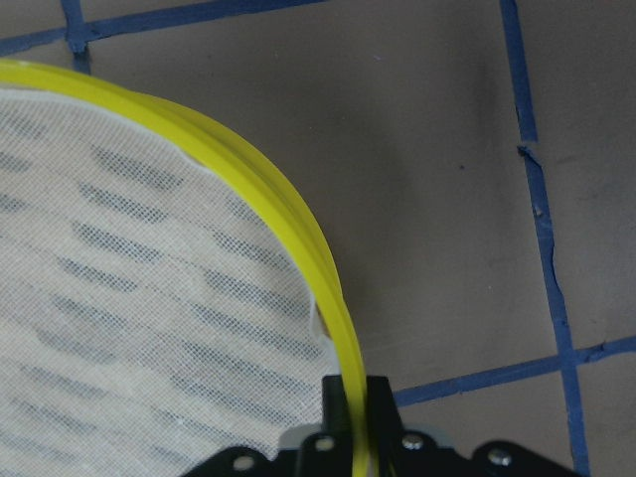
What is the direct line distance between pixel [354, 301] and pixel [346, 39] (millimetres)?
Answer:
149 mm
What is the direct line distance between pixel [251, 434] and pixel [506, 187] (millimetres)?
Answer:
196 mm
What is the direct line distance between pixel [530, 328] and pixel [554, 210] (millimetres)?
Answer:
72 mm
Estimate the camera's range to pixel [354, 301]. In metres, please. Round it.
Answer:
0.27 m
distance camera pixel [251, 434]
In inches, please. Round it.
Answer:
7 in
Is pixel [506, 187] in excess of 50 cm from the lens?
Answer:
Nope
